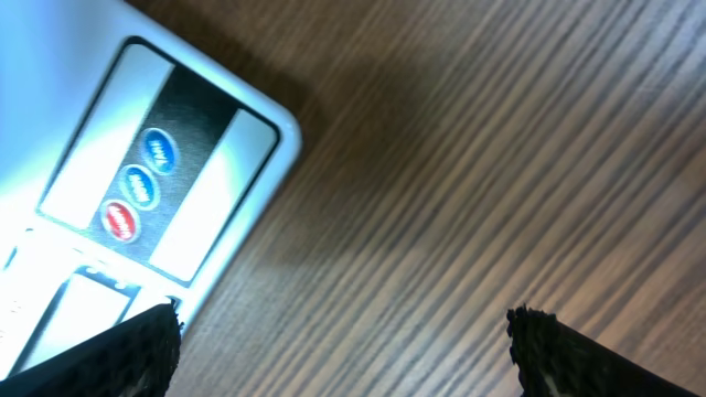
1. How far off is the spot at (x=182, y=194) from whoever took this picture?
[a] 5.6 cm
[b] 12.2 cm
b
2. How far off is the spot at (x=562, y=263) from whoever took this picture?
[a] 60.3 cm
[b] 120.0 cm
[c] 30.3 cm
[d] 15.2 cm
d
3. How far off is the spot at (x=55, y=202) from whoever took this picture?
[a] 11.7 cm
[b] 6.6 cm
a
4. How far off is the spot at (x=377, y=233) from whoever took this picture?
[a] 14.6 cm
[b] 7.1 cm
a
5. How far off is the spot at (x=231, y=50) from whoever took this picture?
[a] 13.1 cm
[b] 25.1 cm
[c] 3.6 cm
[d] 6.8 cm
a
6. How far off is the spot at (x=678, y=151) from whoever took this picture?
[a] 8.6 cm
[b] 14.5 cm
b
